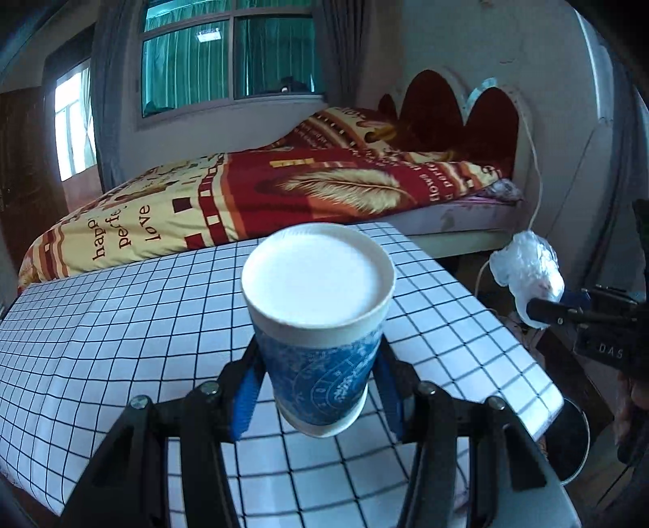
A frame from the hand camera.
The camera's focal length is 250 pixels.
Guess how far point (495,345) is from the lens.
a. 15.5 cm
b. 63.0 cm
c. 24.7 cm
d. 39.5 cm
c.
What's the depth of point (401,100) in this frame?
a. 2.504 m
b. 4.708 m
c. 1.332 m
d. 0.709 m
c.
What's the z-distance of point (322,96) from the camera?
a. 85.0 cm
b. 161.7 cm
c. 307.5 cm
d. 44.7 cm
b.
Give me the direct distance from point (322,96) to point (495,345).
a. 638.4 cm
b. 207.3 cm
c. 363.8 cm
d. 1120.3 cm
b.
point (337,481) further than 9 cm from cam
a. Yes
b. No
a.
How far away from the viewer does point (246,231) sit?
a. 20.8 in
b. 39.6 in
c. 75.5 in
a.
